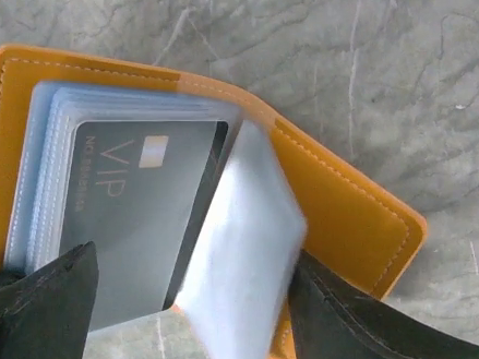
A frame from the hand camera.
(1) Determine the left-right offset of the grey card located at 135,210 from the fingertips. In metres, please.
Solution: The lateral offset of the grey card located at 135,210 from the gripper fingertips is 0.018 m left.
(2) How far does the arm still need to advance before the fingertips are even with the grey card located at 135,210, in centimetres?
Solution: Along the tool axis, the grey card located at 135,210 sits beyond the tool tip by 1.4 cm.
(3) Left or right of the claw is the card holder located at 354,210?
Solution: The lateral correction needed for the card holder located at 354,210 is to the right.
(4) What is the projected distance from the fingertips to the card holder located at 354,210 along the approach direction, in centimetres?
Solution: Measured along the approach axis, the fingertips are short of the card holder located at 354,210 by 1.0 cm.
